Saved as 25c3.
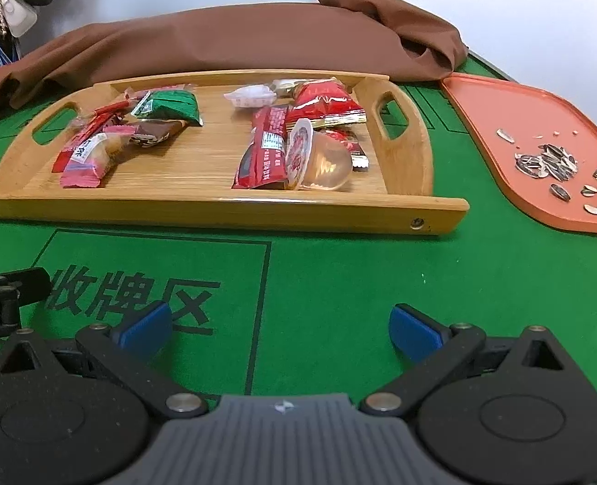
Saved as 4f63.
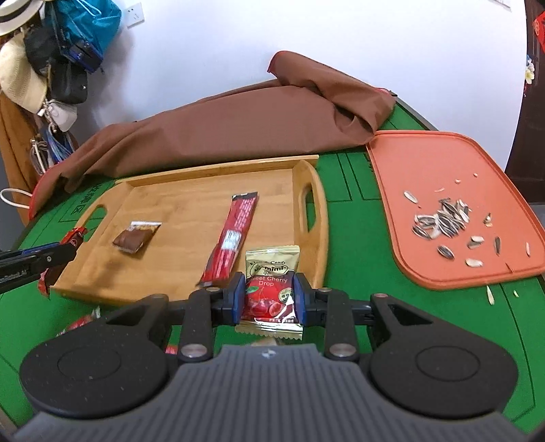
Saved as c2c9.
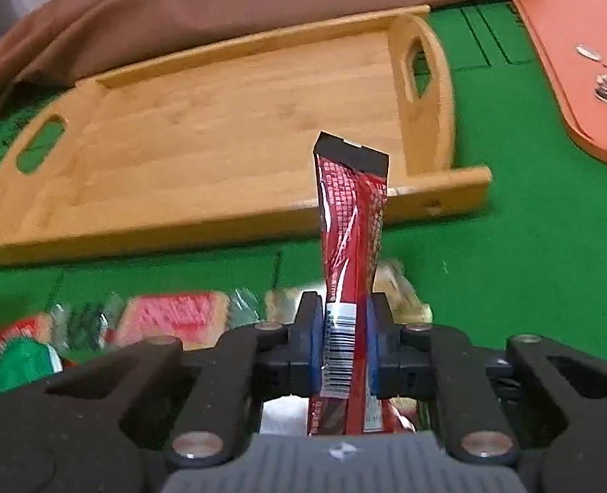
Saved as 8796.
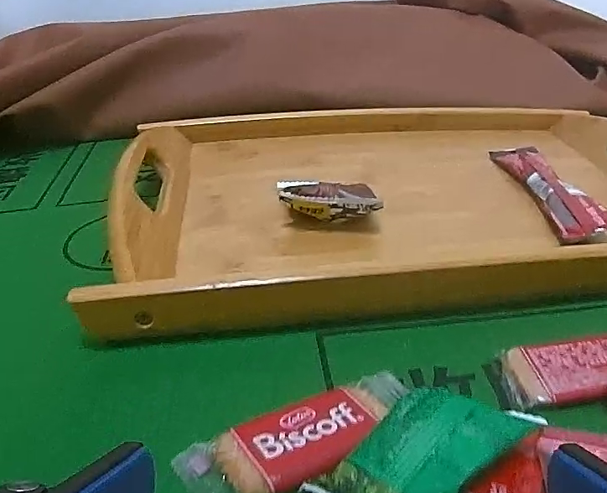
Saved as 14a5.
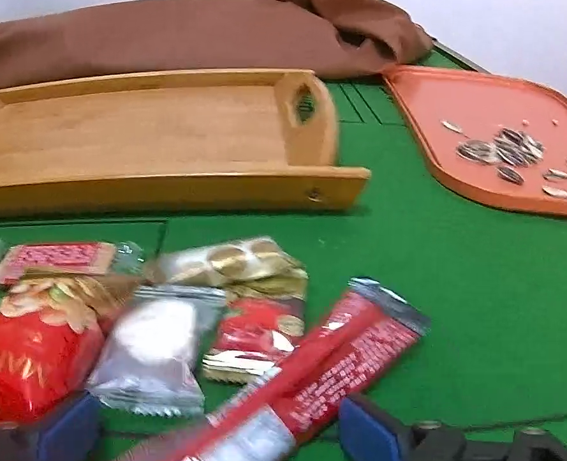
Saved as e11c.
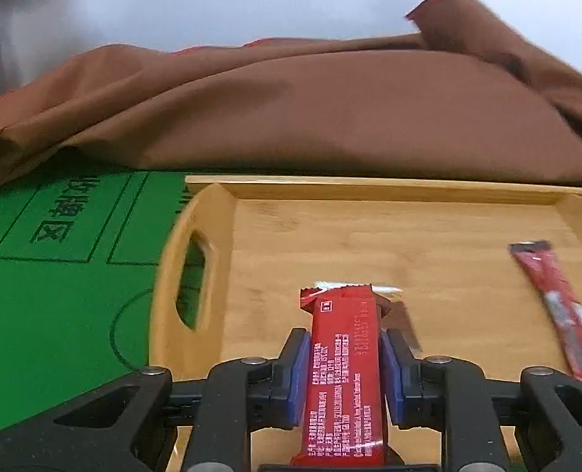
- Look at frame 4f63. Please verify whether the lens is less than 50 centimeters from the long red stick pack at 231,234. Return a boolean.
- true
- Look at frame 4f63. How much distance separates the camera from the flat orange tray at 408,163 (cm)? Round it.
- Roughly 38 centimeters from the viewpoint.
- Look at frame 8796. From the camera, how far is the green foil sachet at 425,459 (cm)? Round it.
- It's about 17 centimeters away.
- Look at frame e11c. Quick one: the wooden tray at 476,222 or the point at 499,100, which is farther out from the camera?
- The point at 499,100 sits farther back.
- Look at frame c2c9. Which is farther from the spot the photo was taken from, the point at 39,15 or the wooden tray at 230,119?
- The point at 39,15 is the farther one.
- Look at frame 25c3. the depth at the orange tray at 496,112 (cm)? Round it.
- The camera is 36 centimeters from the orange tray at 496,112.
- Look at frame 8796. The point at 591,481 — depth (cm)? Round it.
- 11 centimeters or so.
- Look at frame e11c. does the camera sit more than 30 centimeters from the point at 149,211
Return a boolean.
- true
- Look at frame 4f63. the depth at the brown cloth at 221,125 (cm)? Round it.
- Estimated at 47 centimeters.
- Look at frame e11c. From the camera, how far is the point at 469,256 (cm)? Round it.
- It's roughly 33 centimeters from the lens.
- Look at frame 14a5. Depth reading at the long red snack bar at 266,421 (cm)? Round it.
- Roughly 15 centimeters from the viewpoint.
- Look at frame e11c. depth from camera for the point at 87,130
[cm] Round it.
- The point at 87,130 sits about 40 centimeters away.
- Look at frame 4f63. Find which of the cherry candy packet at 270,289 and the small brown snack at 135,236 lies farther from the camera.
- The small brown snack, it's more distant.
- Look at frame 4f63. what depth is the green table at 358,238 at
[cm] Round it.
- I'd estimate 28 centimeters.
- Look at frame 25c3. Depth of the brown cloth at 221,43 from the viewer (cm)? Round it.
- Estimated at 41 centimeters.
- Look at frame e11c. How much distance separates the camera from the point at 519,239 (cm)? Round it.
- The point at 519,239 sits about 35 centimeters away.
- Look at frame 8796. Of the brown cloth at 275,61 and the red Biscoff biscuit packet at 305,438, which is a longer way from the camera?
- The brown cloth is farther.
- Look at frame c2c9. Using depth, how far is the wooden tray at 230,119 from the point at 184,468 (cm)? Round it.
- ~34 centimeters
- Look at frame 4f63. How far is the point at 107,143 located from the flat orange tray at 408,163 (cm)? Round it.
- My estimate is 60 centimeters.
